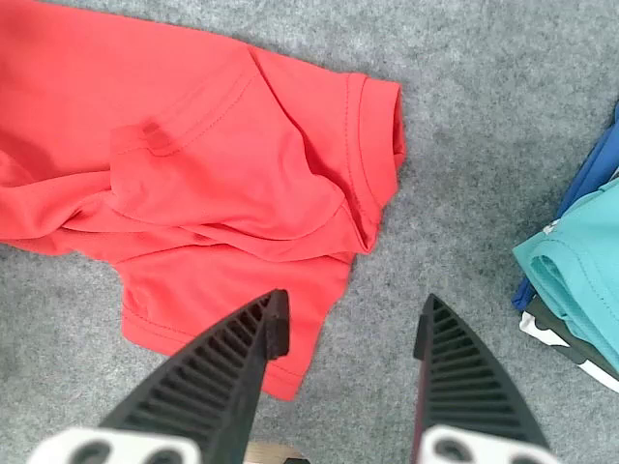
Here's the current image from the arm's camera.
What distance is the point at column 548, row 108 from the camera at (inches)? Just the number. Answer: 10.2
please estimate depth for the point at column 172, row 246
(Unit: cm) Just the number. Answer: 24.6
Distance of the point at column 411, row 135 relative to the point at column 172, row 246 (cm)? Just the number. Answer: 15.2
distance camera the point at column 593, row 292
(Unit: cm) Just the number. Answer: 20.9
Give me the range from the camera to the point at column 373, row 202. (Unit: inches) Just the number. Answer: 9.4
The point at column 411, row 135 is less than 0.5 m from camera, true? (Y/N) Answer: Y
